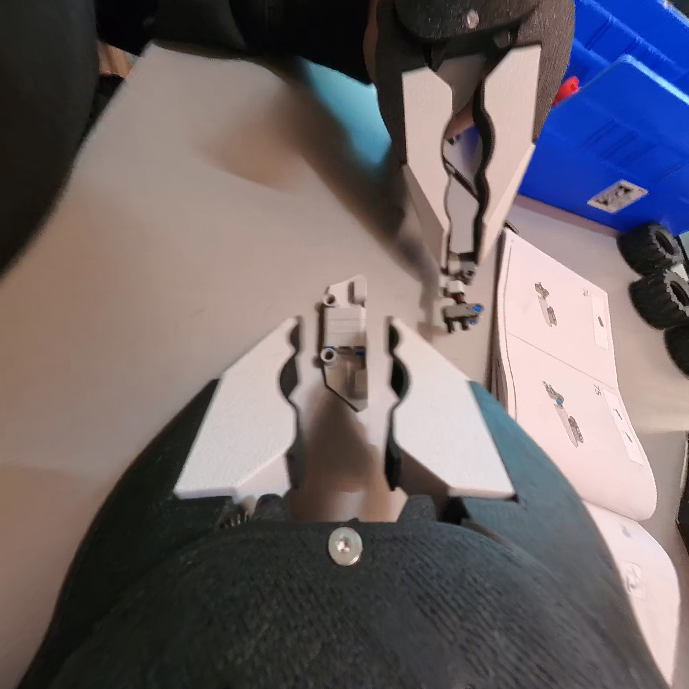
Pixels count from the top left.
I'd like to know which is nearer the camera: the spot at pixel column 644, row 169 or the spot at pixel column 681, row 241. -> spot at pixel column 644, row 169
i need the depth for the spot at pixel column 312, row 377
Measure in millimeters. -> 152
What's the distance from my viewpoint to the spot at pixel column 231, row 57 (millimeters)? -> 205
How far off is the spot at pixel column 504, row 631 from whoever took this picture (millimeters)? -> 41
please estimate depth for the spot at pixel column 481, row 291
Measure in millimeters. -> 219
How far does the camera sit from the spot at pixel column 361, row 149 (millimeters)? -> 222
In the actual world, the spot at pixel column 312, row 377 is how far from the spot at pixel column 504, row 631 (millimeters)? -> 121
